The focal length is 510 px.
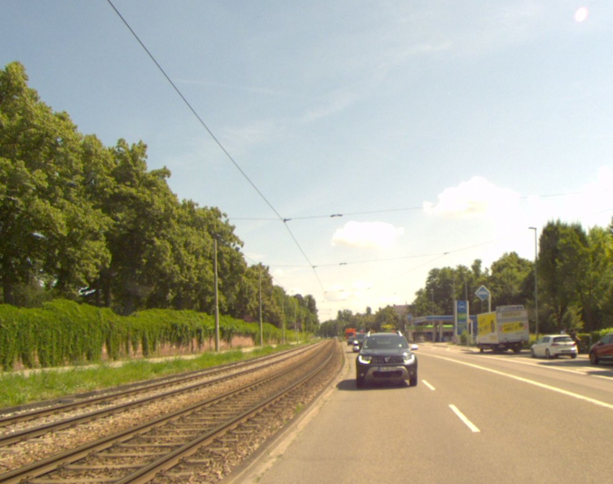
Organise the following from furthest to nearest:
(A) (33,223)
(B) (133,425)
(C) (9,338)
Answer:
(A) (33,223) → (C) (9,338) → (B) (133,425)

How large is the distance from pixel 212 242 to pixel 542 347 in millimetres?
34739

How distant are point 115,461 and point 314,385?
997 centimetres

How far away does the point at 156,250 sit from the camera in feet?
128

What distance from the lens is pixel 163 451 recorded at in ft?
26.6

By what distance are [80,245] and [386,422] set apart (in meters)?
24.6

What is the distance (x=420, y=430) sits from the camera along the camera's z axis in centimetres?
797

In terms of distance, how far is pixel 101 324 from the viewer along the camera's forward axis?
2939 cm

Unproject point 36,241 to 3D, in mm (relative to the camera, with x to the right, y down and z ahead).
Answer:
(-14573, 340, 32331)

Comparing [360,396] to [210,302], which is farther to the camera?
[210,302]

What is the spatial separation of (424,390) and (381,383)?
128 centimetres

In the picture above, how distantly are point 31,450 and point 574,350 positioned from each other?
27.7m

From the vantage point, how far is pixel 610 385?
13450mm

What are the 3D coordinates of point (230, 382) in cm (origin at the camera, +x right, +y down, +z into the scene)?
(-265, 515, 1886)

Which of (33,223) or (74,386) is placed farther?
(33,223)

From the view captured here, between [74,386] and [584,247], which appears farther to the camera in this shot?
[584,247]

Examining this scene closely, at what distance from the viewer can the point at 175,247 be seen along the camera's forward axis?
135 feet

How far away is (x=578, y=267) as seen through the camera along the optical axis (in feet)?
109

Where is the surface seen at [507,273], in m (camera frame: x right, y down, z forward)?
(29.33, 4.29, 70.82)

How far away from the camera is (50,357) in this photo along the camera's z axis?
83.6 ft

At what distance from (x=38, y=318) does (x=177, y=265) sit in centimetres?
1460

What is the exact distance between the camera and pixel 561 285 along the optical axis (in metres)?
34.4

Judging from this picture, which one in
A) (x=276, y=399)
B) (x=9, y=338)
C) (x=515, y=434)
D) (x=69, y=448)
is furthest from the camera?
(x=9, y=338)
